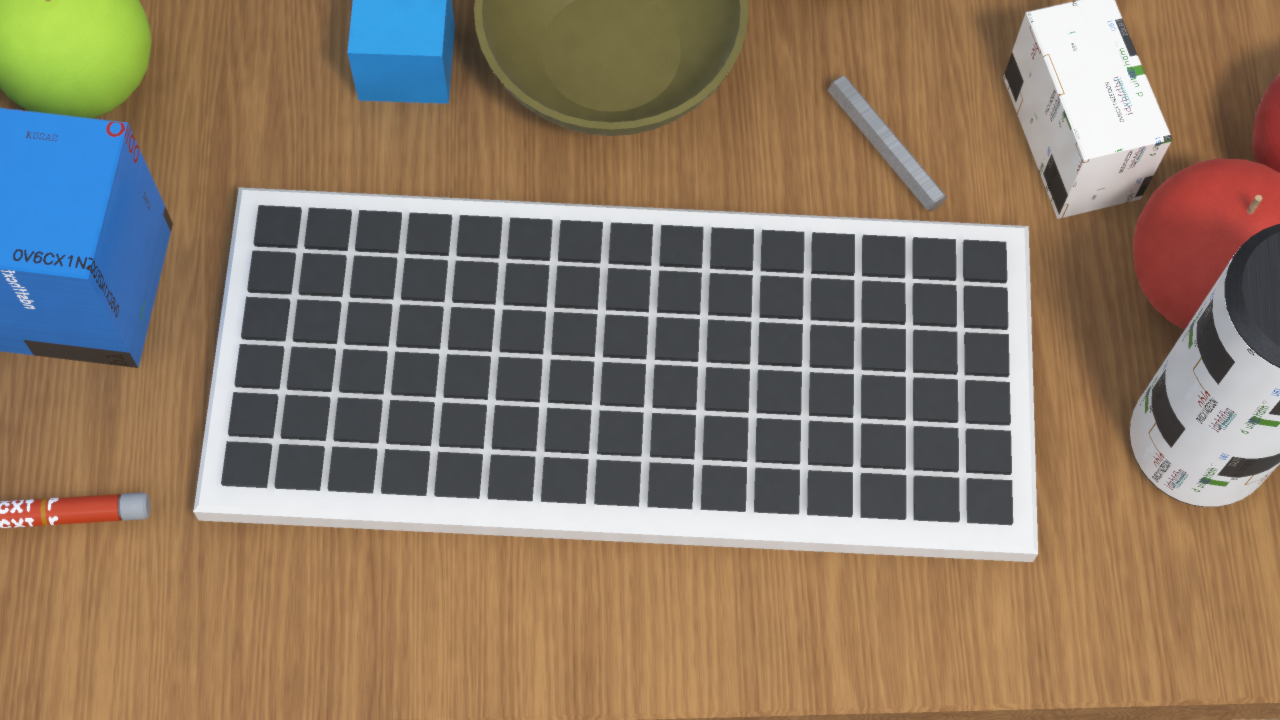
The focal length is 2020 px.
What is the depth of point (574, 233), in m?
0.76
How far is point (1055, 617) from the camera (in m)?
0.72
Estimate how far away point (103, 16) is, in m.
0.75
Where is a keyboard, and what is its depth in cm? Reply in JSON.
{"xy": [624, 375], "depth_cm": 73.7}
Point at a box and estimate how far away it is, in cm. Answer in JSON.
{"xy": [1085, 106], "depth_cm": 74.6}
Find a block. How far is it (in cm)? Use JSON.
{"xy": [402, 50], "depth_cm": 76.7}
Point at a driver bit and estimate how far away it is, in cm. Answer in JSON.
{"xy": [887, 143], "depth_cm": 78.5}
